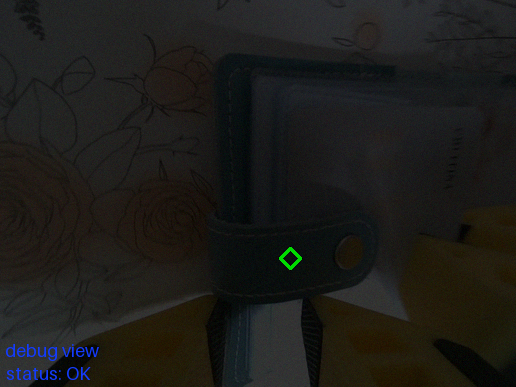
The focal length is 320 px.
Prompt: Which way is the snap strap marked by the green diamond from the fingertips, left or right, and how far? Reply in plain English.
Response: From here, 0.006 m right.

